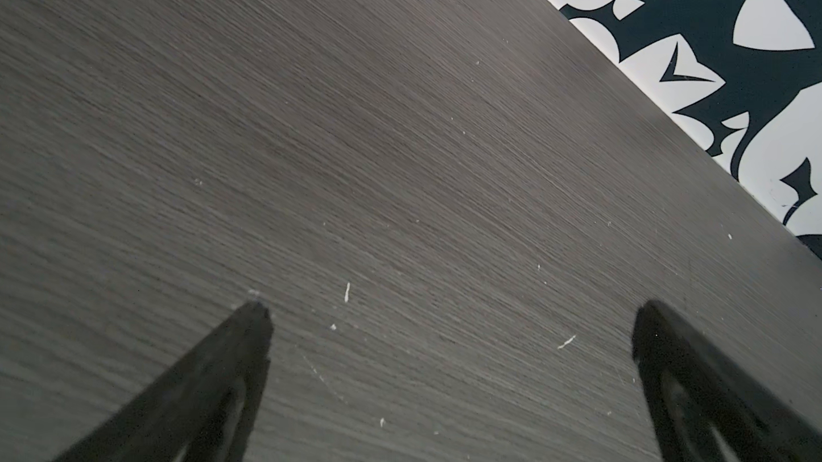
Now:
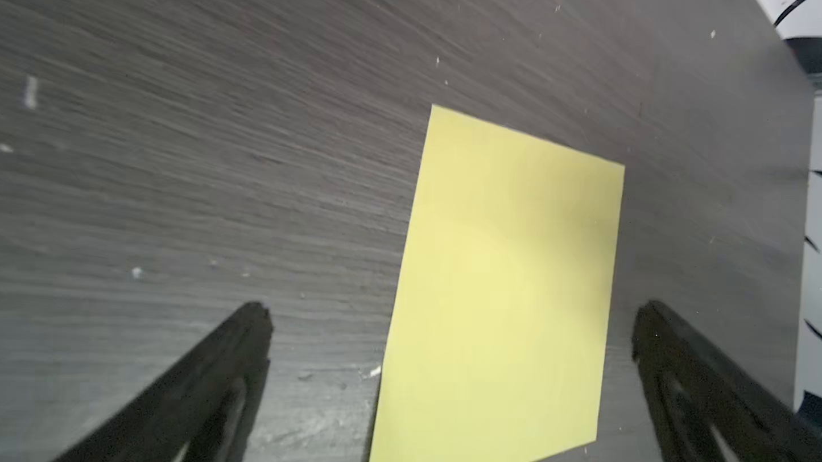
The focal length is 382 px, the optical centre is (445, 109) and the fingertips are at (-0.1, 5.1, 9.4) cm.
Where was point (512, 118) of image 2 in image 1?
[590, 312]
